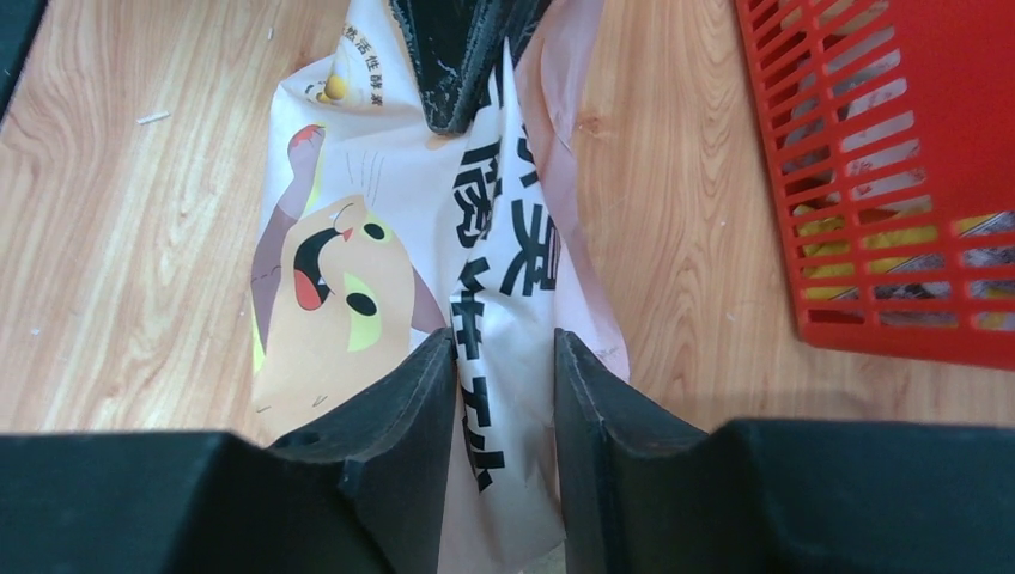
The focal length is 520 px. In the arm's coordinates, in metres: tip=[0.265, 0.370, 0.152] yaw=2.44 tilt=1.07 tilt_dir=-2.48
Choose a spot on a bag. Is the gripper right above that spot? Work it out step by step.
Bag: at (420, 239)
Going straight down, the gripper lands at: (482, 346)
Offset right in the picture ≈ -0.017 m
Offset up in the picture ≈ 0.033 m
Picture right, in the arm's axes = (cos(yaw), sin(yaw)) = (cos(2.44), sin(2.44)) = (-0.764, 0.645)
Picture up, in the arm's axes = (-sin(yaw), cos(yaw)) = (-0.645, -0.764)
Move = offset right × picture right + offset up × picture up = -0.017 × (-0.764, 0.645) + 0.033 × (-0.645, -0.764) = (-0.008, -0.036) m
Goal = tip + move = (0.265, 0.370) + (-0.008, -0.036) = (0.257, 0.334) m
Length of the move = √((-0.008)² + (-0.036)²) = 0.037 m
Lined up (within 0.02 m)? 0.037 ≥ 0.02, so no
